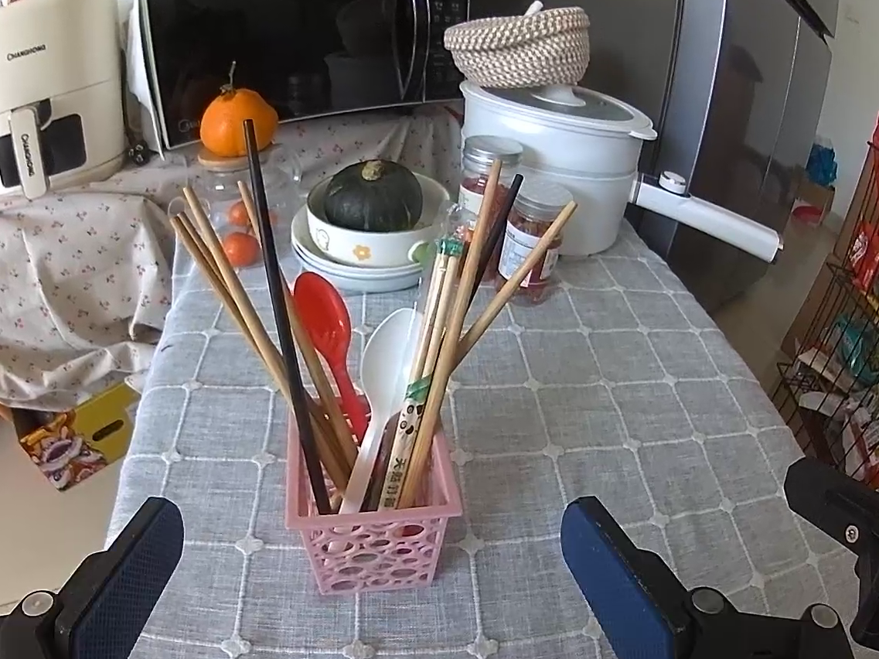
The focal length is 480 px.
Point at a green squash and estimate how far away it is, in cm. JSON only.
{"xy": [373, 196], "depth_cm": 43.5}
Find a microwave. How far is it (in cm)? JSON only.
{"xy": [321, 25], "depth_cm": 49.7}
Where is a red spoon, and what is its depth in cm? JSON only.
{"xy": [321, 309], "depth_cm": 23.9}
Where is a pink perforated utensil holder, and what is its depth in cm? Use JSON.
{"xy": [382, 549], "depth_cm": 22.8}
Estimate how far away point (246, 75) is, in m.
0.499
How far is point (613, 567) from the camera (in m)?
0.081
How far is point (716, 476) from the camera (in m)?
0.311
